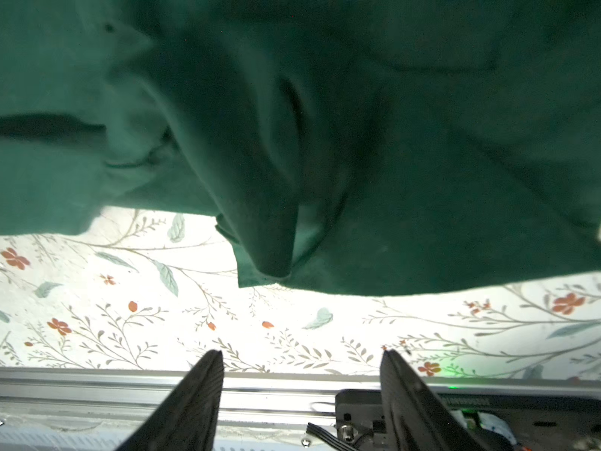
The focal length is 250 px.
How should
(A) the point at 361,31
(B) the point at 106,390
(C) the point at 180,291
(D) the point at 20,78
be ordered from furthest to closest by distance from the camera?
(B) the point at 106,390 > (C) the point at 180,291 > (D) the point at 20,78 > (A) the point at 361,31

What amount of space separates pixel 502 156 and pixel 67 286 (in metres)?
0.288

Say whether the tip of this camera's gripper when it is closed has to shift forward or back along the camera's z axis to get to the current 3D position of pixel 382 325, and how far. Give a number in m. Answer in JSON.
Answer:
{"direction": "forward", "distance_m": 0.079}

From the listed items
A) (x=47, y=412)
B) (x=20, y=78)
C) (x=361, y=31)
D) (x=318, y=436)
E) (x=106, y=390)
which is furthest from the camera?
(x=47, y=412)

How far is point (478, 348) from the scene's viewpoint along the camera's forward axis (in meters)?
0.174

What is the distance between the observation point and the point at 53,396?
26.9cm

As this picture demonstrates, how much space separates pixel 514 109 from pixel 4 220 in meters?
0.275

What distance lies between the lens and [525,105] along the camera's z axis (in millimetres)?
103

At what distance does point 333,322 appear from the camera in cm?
17.9

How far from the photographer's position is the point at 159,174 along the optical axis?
127mm

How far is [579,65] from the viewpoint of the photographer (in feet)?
0.309

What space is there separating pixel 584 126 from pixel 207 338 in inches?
9.75

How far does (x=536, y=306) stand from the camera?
15.4 centimetres

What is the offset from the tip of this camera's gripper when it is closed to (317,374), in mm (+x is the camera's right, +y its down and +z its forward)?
(14, 63, 111)

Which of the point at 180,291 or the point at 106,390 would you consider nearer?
the point at 180,291

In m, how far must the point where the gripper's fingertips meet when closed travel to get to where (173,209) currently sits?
0.102

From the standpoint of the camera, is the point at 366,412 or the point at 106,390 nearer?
the point at 366,412

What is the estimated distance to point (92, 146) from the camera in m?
0.117

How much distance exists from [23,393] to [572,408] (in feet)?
1.647

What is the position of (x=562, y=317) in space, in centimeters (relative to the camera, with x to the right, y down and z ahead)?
(16.1, 5.3, 15.5)

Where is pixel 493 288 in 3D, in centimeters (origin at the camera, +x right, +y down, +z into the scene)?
(11.6, 3.5, 15.1)

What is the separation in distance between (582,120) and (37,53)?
0.792ft

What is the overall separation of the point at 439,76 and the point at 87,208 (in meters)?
0.188

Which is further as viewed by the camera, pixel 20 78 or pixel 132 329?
pixel 132 329

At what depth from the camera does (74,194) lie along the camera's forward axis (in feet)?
0.444

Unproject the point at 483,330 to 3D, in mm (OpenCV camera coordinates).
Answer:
(121, 64, 166)

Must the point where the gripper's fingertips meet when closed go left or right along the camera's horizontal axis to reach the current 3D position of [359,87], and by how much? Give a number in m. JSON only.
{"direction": "right", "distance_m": 0.024}
